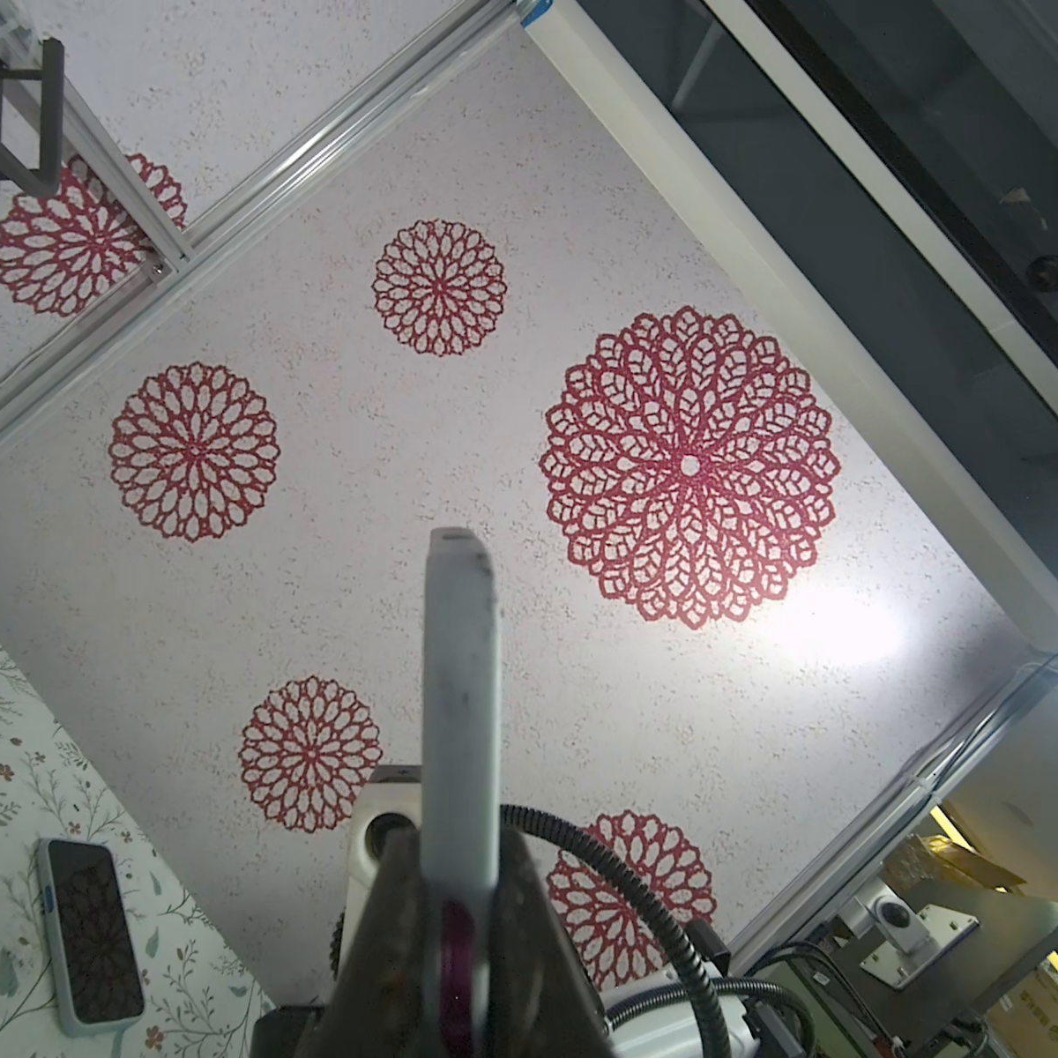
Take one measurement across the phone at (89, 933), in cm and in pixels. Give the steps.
True span ≈ 6.3 cm
Endpoints: (46, 940), (127, 927)
Span in pixels = √((127 - 46)² + (940 - 927)²) = 82 px
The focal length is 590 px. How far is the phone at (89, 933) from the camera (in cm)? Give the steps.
Distance from the camera = focal length × true span / span in pixels = 590 × 6.3 / 82 = 45.3 cm
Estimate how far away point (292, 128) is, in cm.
69.9
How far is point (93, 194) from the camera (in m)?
0.59
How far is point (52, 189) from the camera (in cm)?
41.8
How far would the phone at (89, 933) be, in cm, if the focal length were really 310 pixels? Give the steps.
Distance from the camera = focal length × true span / span in pixels = 310 × 6.3 / 82 = 23.8 cm
